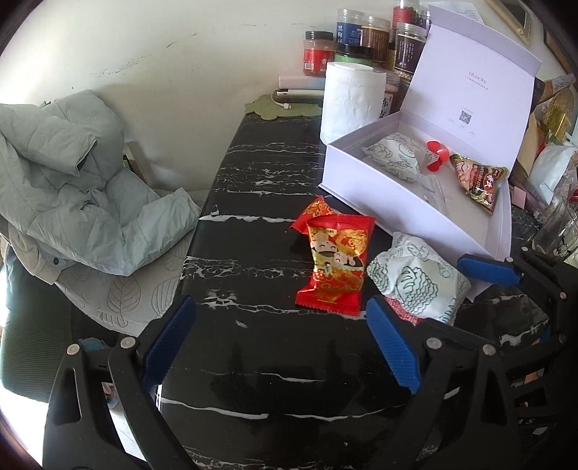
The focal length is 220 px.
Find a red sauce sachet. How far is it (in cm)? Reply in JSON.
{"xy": [338, 237], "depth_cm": 18.0}
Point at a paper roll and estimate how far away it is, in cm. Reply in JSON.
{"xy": [354, 89], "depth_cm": 23.1}
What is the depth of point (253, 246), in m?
0.211
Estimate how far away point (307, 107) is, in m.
0.417
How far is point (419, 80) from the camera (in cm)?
26.2
